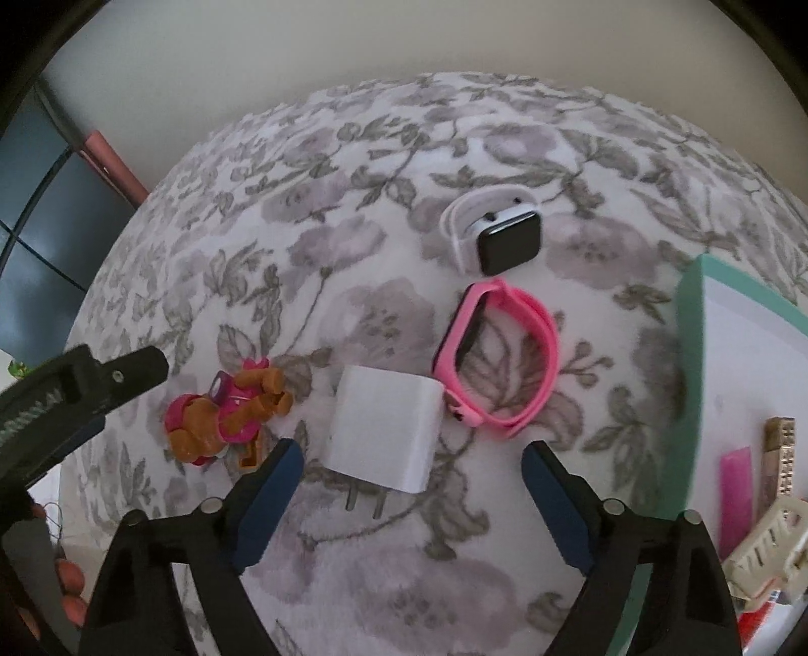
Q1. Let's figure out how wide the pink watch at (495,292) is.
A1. Around 1.9 inches.

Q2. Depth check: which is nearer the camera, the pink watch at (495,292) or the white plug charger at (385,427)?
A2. The white plug charger.

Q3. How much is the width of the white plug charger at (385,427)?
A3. Around 1.5 inches.

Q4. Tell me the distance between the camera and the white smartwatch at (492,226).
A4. Around 4.8 inches.

